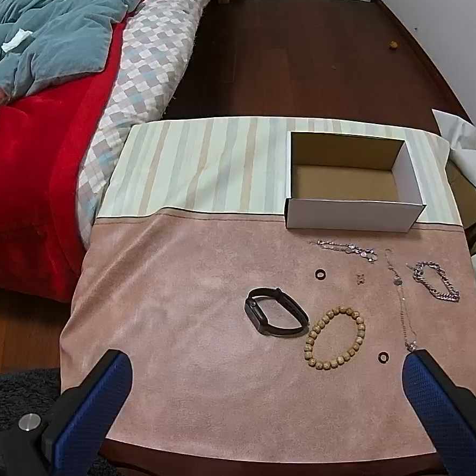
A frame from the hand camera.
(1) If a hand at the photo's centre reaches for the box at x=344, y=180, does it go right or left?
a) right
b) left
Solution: a)
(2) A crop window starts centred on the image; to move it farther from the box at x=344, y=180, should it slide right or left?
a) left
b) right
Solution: a)
